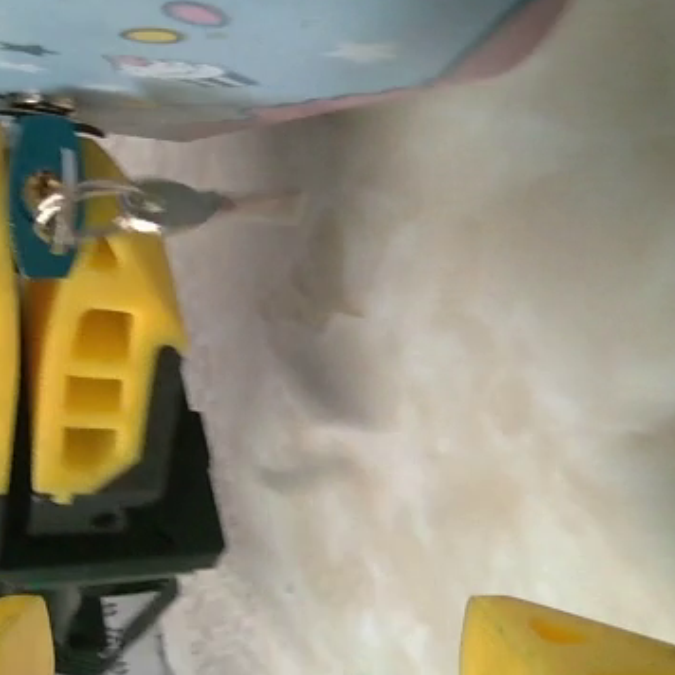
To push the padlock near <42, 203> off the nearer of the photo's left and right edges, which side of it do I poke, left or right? Right.
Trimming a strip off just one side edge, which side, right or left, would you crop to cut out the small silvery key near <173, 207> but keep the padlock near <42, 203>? Right.
